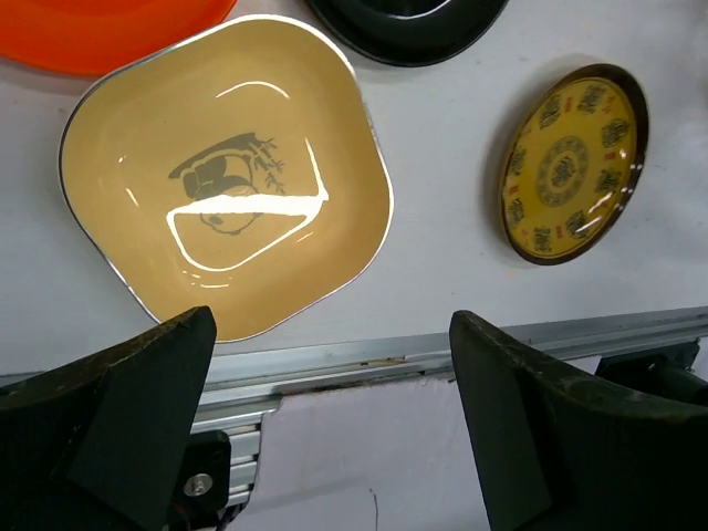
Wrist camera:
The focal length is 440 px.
How much do the fingers need to go left or right to get in line with the orange plate at pixel 84,38, in inches? 4 inches to the left to line up with the orange plate at pixel 84,38.
How far is it from the fingertips to the cream round plate at pixel 225,177, in inches? Around 5 inches, I'd say.
Along the gripper's pointing direction, would the orange plate at pixel 84,38 lie beyond a 2.5 inches advance? yes
